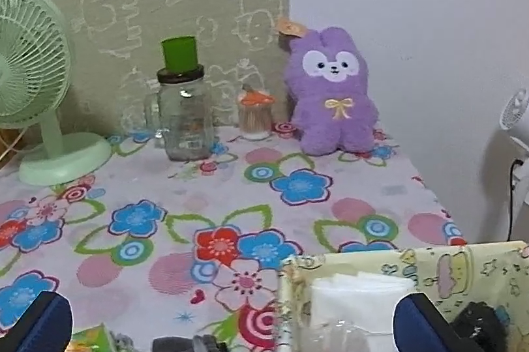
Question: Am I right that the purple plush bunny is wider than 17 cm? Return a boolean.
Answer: False

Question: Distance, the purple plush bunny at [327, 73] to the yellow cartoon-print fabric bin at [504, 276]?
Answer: 42.4 cm

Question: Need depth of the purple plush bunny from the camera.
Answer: 59.9 cm

